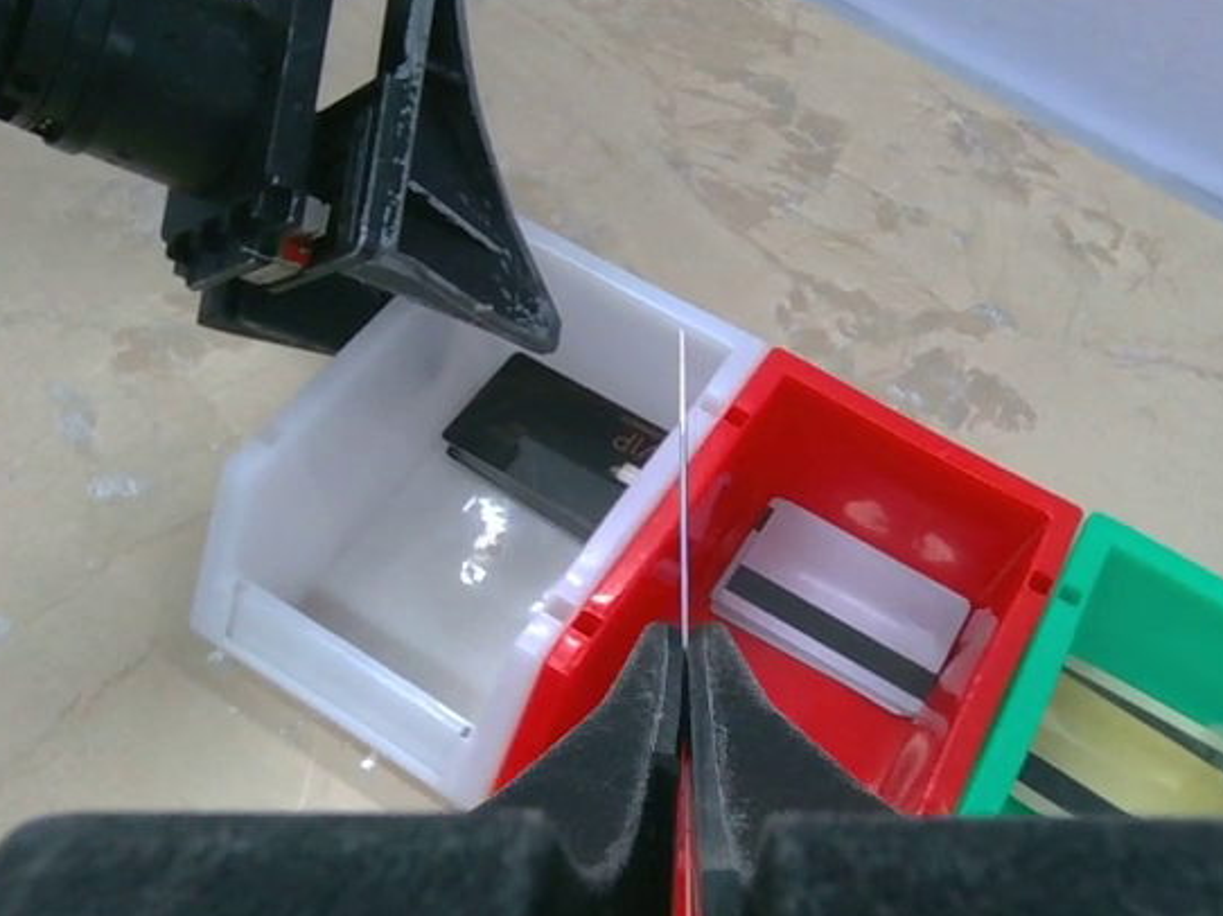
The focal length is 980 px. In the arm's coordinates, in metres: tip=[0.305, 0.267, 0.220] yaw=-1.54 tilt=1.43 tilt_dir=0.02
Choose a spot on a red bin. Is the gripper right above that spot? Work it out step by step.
Red bin: pixel (942, 459)
Where the gripper would land: (645, 900)
Error right in the image ≈ 0.093 m
Error up in the image ≈ 0.125 m
Image right, in the arm's axes = (cos(yaw), sin(yaw)) = (cos(-1.54), sin(-1.54)) = (0.031, -1.000)
Image up, in the arm's axes = (-sin(yaw), cos(yaw)) = (1.000, 0.031)
Move = error right × image right + error up × image up = 0.093 × (0.031, -1.000) + 0.125 × (1.000, 0.031) = (0.128, -0.089) m
Target = tip + move = (0.305, 0.267) + (0.128, -0.089) = (0.433, 0.178) m
Distance to move = √(0.128² + (-0.089)²) = 0.156 m
Lined up (within 0.02 m)? 0.156 ≥ 0.02, so no
